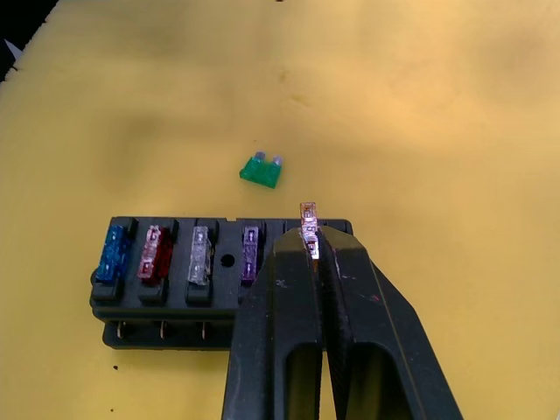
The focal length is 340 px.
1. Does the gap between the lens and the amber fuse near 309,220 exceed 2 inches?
yes
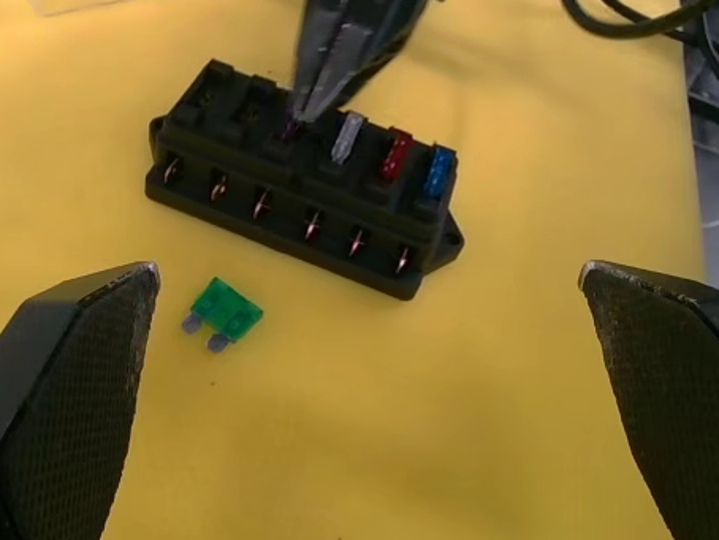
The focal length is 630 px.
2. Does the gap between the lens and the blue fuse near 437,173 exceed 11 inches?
no
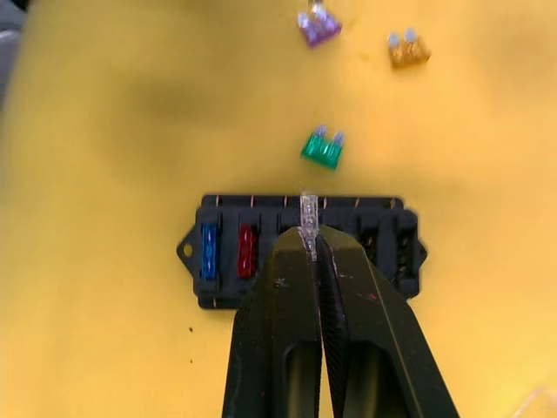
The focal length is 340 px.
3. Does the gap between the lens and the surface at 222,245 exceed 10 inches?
no
